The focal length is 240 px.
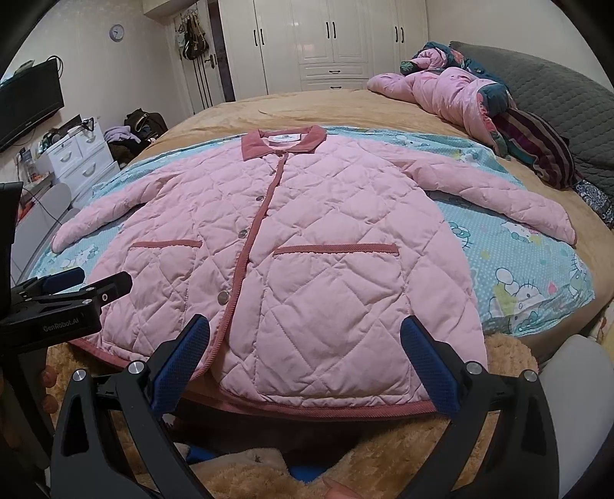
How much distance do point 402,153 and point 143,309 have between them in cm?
53.8

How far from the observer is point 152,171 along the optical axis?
0.611m

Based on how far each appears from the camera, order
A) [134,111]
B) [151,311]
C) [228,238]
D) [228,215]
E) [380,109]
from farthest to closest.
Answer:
[134,111], [380,109], [228,215], [228,238], [151,311]

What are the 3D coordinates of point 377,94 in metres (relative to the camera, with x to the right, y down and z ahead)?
(0.518, -1.139, 1.355)

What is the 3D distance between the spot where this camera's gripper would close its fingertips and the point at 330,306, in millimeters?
89

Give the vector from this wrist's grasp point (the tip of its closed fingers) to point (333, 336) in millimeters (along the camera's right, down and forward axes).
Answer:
(24, 38, 70)

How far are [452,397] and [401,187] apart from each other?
1.132 feet

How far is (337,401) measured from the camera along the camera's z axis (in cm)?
18.5

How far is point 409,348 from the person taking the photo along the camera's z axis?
0.323 ft

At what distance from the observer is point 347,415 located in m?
0.185

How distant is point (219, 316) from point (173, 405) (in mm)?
172

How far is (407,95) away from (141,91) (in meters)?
2.743

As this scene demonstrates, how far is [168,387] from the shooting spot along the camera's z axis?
0.212 ft

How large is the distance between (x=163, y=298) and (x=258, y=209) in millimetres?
192

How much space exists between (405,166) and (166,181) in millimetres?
518

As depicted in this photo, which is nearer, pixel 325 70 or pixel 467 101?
pixel 467 101

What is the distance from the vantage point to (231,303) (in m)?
0.240

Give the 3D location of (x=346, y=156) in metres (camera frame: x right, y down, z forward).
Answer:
(0.087, -0.205, 0.467)

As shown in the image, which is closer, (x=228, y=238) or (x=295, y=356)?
(x=295, y=356)

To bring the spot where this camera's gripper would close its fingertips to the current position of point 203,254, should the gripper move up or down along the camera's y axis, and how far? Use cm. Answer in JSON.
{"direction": "up", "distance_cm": 3.5}

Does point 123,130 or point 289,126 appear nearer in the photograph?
point 289,126

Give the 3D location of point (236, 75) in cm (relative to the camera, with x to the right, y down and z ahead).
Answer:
(-79.0, -205.3, 206.5)

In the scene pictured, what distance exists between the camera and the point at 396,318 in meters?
0.201

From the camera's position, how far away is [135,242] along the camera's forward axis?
31.2 centimetres

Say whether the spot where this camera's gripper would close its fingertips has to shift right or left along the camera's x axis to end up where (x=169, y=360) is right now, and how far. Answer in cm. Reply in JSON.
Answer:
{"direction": "left", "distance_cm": 5.3}

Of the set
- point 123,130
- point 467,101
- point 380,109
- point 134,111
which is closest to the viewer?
point 467,101

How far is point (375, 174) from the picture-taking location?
38.7cm
